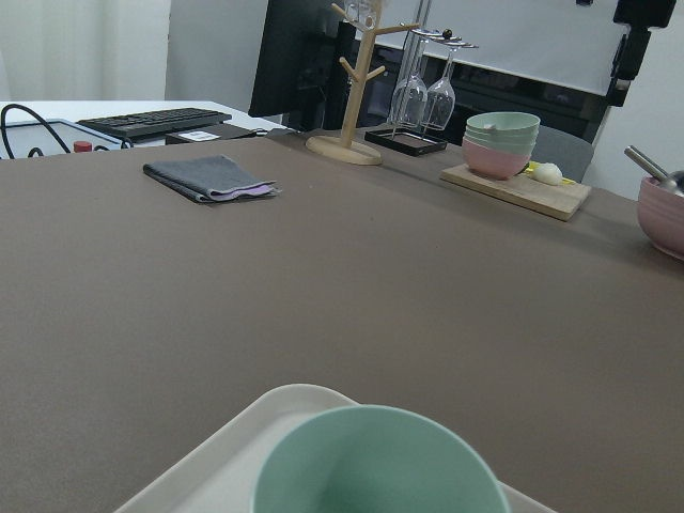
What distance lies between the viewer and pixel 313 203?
0.651 m

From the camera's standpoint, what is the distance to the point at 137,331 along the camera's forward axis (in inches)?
13.06

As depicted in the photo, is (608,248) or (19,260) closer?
(19,260)

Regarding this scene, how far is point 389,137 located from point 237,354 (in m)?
0.965

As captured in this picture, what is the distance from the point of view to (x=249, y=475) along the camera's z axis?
0.244 m

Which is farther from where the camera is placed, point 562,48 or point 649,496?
point 562,48

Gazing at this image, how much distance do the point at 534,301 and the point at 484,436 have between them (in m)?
0.241

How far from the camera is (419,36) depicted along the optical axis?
1098mm

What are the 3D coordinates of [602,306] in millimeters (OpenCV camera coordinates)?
(282, 51, 539)

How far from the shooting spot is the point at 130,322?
34.0cm

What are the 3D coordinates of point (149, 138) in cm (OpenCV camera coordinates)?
(-45.0, -28.2, 115.7)

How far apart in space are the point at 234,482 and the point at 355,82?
79.6 centimetres

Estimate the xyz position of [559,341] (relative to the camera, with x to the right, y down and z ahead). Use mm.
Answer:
(195, 74, 447)

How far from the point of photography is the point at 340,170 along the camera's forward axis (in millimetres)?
837

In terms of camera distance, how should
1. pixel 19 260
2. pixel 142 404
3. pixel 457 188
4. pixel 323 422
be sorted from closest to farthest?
1. pixel 323 422
2. pixel 142 404
3. pixel 19 260
4. pixel 457 188

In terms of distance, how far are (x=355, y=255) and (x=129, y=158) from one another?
353 mm

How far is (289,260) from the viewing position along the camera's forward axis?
0.481 m

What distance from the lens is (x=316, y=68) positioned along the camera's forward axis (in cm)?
116.1

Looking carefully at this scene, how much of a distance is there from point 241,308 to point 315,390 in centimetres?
11.8

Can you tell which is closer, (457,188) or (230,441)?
(230,441)

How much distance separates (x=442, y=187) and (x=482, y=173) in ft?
0.424

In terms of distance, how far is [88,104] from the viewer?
133.0cm

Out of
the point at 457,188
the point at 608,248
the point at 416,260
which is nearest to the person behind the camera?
the point at 416,260
